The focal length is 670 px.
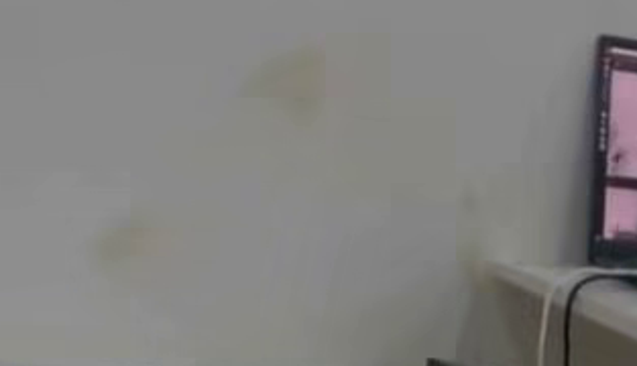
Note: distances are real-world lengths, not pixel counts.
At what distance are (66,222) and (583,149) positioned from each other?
575 millimetres

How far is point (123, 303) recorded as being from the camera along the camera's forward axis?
0.672 metres

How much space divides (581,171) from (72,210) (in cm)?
56.4

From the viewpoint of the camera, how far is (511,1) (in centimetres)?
76.6

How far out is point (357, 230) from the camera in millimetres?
730

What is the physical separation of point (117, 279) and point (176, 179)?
0.119 m

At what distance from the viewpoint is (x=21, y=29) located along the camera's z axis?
640mm

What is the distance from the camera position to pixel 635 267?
743mm

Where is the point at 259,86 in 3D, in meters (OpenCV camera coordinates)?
(-0.062, -0.099, 0.698)

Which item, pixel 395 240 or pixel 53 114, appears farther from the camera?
pixel 395 240

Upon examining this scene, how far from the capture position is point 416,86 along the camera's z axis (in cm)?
74.0

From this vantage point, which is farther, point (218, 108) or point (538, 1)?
point (538, 1)

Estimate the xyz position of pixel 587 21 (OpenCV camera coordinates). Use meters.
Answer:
(0.300, -0.180, 0.789)

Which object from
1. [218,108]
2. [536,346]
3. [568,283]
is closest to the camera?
[568,283]

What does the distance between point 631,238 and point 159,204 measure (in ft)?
1.695

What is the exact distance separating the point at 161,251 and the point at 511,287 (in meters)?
0.386

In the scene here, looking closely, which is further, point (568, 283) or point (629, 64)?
point (629, 64)

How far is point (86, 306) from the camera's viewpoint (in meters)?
0.663

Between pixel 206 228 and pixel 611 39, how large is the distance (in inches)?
19.81

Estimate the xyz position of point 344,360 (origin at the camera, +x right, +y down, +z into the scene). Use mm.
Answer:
(28, 197, 735)

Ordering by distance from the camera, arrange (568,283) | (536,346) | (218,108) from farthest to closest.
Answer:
(536,346)
(218,108)
(568,283)

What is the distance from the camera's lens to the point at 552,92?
0.781 metres

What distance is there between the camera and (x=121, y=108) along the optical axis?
664 millimetres
